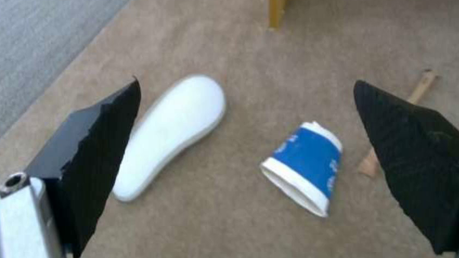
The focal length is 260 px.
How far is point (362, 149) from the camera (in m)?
0.447
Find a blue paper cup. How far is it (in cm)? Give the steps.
Pixel: (303, 166)
Endpoints: (289, 196), (337, 139)
Span in pixels = sqrt((337 - 289)**2 + (196 - 139)**2) = 75 px
Real span ~ 11.7 cm
Distance = focal length * real span / span in pixels = 260 * 11.7 / 75 = 40.6 cm
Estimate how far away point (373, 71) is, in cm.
55.1
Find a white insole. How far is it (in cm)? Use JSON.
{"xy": [189, 109], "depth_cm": 51.1}
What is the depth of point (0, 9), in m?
1.110
